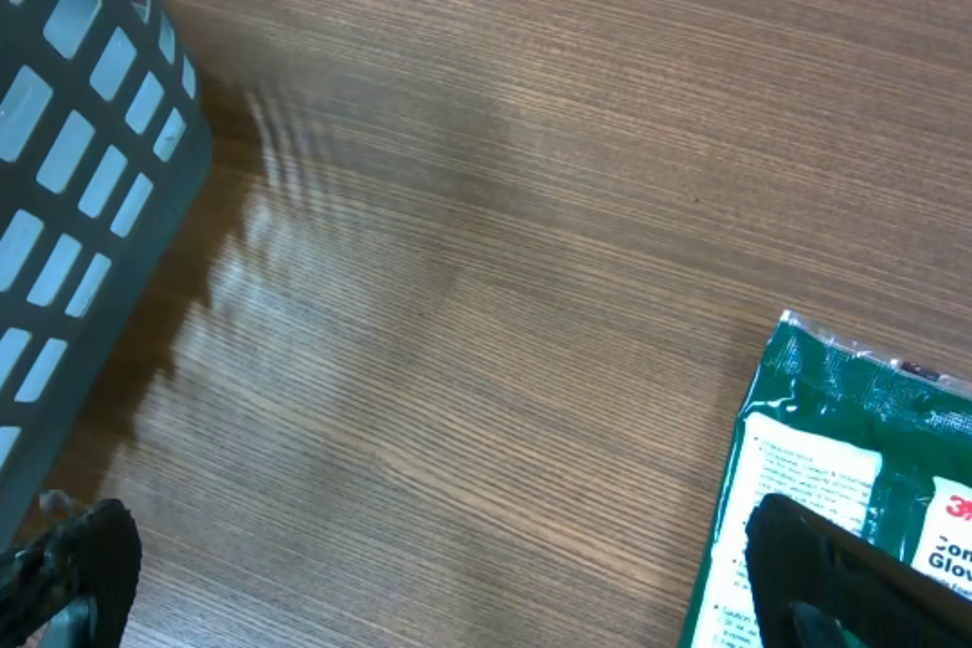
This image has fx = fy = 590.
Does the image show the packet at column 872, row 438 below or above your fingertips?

Above

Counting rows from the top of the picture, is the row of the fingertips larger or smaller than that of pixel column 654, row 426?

Larger

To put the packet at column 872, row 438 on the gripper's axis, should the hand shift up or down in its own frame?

Down

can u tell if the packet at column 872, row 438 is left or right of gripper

Right

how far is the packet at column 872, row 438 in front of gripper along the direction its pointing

5 inches

